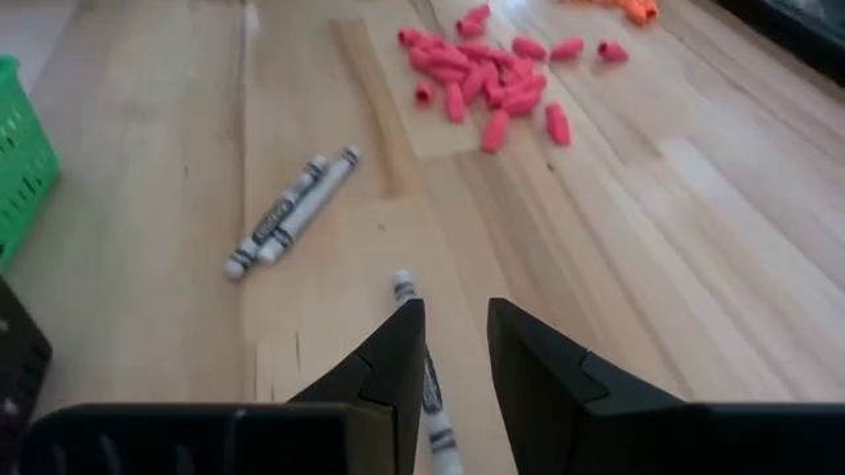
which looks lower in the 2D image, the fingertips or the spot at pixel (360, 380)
The spot at pixel (360, 380).
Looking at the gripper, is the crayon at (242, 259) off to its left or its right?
Left.
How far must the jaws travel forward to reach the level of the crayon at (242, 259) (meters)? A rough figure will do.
Around 0.08m.
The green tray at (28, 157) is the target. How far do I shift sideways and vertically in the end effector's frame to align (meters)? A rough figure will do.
Left 0.20m, up 0.02m.
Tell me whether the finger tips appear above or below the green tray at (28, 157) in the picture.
Below.
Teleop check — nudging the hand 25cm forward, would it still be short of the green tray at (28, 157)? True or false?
False.
